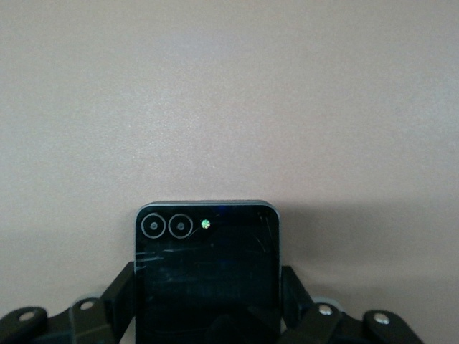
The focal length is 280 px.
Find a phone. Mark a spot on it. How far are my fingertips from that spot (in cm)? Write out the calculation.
Where the fingertips would meet: at (213, 274), depth ≈ 16.4 cm
Phone: at (208, 257), depth ≈ 13.7 cm
Forward = object depth - fingertip depth = 13.7 - 16.4 = -2.7 cm
Right of the fingertips ≈ -0.1 cm
Down from the fingertips ≈ -1.8 cm
Distance = sqrt(forward^2 + right^2 + down^2) = sqrt((-2.7)^2 + (-0.1)^2 + (-1.8)^2) = 3.2 cm
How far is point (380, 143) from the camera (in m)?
0.147
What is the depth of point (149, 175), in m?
0.151
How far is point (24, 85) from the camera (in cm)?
15.6
